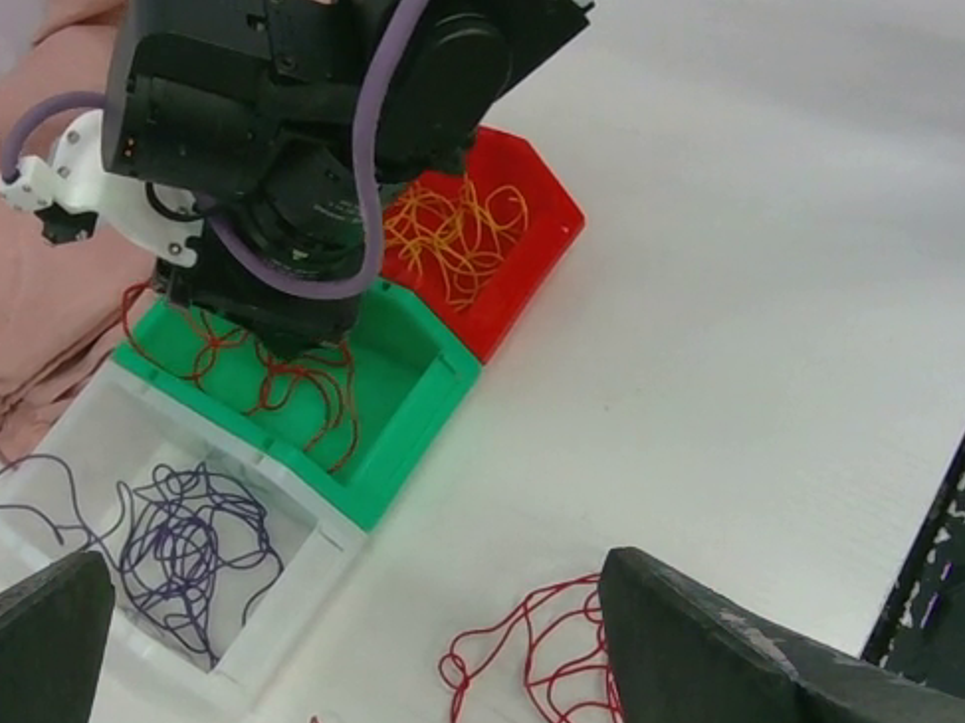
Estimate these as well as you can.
Determine how far the end effector tips are from the red plastic bin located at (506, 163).
(a) 6.8 centimetres
(b) 23.4 centimetres
(c) 12.7 centimetres
(d) 43.4 centimetres
d
